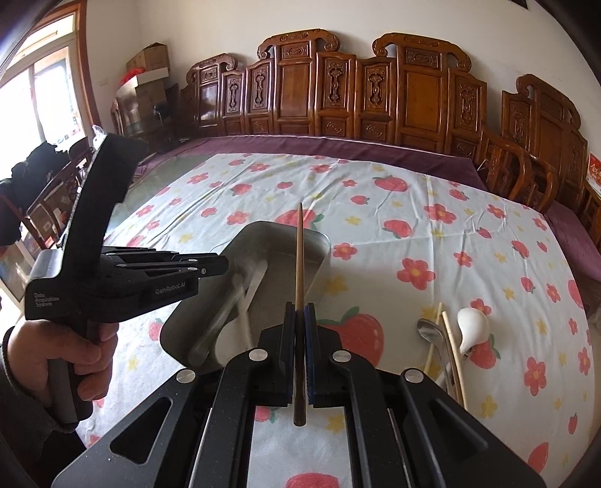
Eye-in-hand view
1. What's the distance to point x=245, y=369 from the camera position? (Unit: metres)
0.069m.
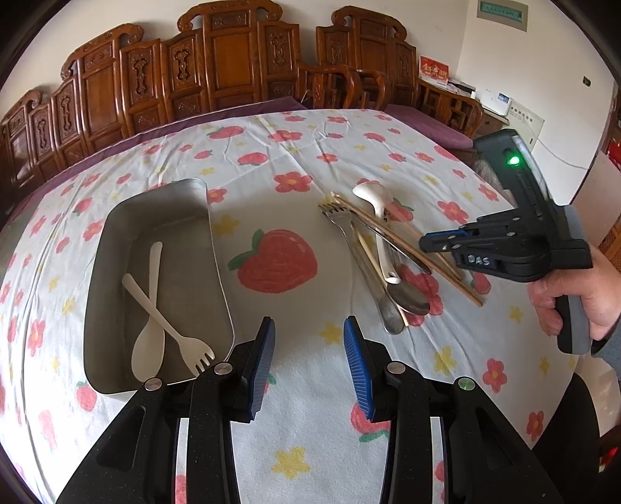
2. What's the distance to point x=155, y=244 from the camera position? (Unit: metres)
0.219m.
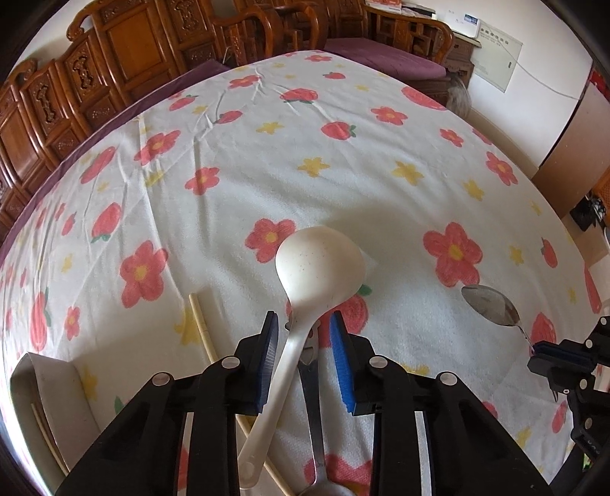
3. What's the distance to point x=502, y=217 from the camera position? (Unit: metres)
0.162m.
